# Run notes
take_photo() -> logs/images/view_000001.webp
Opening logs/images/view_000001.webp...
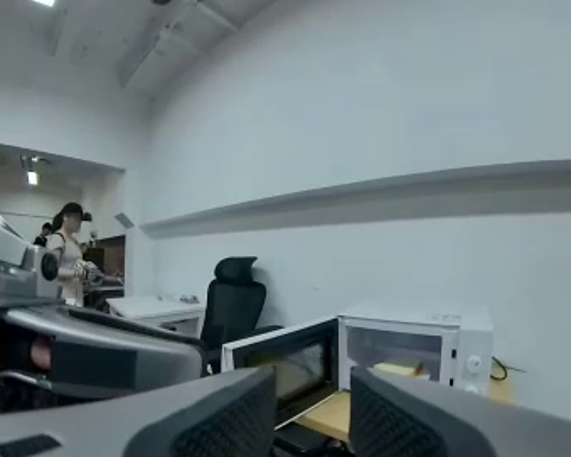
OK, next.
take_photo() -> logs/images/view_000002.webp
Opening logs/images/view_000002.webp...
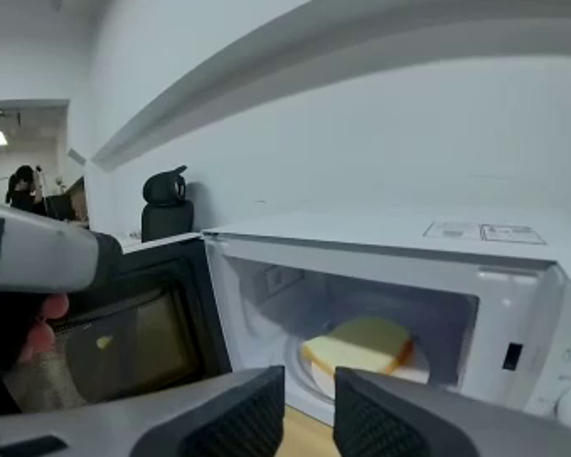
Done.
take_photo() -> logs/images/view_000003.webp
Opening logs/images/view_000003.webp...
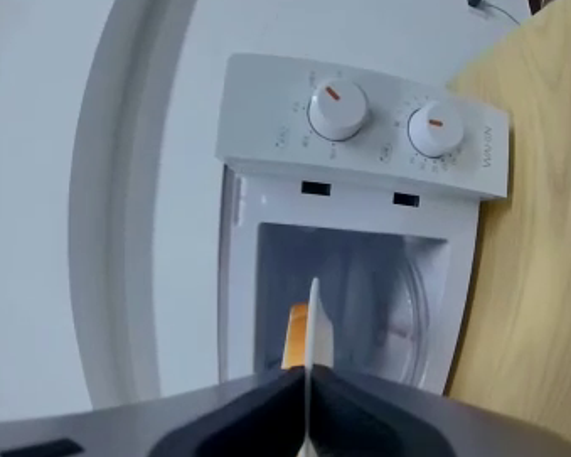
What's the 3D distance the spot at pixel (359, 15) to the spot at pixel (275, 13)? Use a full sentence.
The 3D distance between the spot at pixel (359, 15) and the spot at pixel (275, 13) comes to 0.25 m.

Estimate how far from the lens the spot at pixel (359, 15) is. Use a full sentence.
The distance between the lens and the spot at pixel (359, 15) is 0.64 m.

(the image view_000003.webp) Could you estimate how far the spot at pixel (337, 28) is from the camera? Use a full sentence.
The z-distance from the camera to the spot at pixel (337, 28) is 0.64 m.

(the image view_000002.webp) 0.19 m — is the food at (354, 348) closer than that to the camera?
Nope

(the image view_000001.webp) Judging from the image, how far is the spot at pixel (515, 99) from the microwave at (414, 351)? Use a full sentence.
As the crow flies, the spot at pixel (515, 99) to the microwave at (414, 351) is 1.03 m.

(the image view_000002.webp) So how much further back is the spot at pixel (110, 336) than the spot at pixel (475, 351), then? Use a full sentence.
Along the optical axis, the spot at pixel (110, 336) is offset behind the spot at pixel (475, 351) by 0.12 m.

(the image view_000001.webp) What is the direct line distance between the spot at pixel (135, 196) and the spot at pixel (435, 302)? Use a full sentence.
The direct distance between the spot at pixel (135, 196) and the spot at pixel (435, 302) works out to 3.10 m.

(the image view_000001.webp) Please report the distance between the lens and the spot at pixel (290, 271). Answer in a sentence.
The distance between the camera and the spot at pixel (290, 271) comes out to 1.46 m.

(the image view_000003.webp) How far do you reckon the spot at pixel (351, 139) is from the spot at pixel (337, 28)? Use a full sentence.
A straight line from the spot at pixel (351, 139) to the spot at pixel (337, 28) would be 0.72 m long.

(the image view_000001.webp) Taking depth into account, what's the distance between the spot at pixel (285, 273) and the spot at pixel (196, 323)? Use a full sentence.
A string stretched from the spot at pixel (285, 273) to the spot at pixel (196, 323) would measure 0.86 m.

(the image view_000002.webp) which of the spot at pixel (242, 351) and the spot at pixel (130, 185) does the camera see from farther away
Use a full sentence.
Given the spot at pixel (242, 351) and the spot at pixel (130, 185), the farther one from the lens is the spot at pixel (130, 185).

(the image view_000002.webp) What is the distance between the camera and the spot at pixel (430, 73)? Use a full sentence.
The photo places the spot at pixel (430, 73) at a depth of 0.51 m.

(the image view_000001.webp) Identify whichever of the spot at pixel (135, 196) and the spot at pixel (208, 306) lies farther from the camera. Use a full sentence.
Of the spot at pixel (135, 196) and the spot at pixel (208, 306), the more remote from the camera is the spot at pixel (135, 196).

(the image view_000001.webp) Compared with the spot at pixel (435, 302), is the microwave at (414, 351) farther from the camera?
Nope

